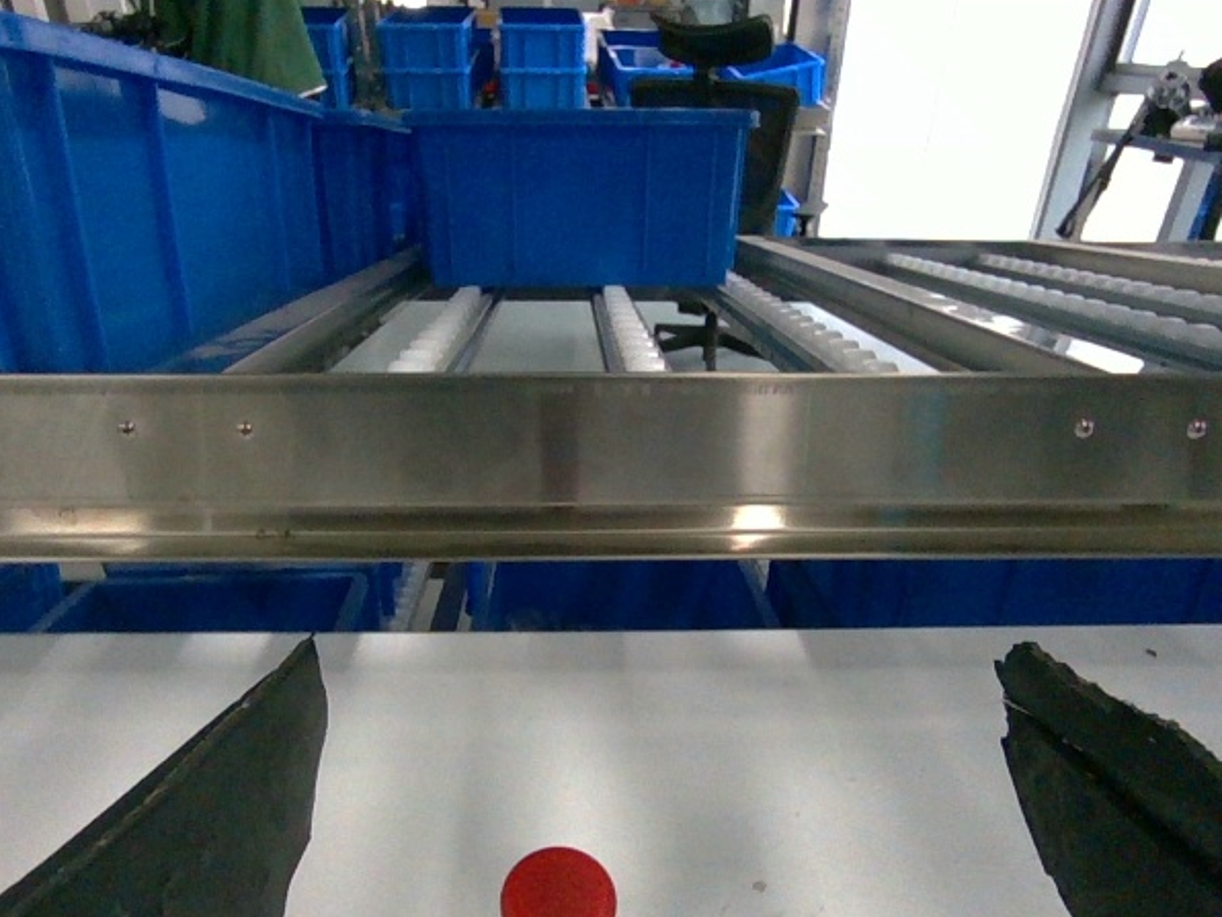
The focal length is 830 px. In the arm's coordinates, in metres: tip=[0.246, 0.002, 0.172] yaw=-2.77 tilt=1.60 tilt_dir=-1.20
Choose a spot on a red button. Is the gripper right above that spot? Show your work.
Red button: pixel (560, 901)
Where the gripper would land: below the image
Error right in the image ≈ -0.017 m
Error up in the image ≈ 0.097 m
Image right, in the arm's axes = (cos(yaw), sin(yaw)) = (cos(-2.77), sin(-2.77)) = (-0.932, -0.363)
Image up, in the arm's axes = (-sin(yaw), cos(yaw)) = (0.363, -0.932)
Move = error right × image right + error up × image up = -0.017 × (-0.932, -0.363) + 0.097 × (0.363, -0.932) = (0.051, -0.084) m
Goal = tip + move = (0.246, 0.002) + (0.051, -0.084) = (0.297, -0.082) m
Length of the move = √(0.051² + (-0.084)²) = 0.098 m
Lined up (within 0.02 m)? 0.098 ≥ 0.02, so no
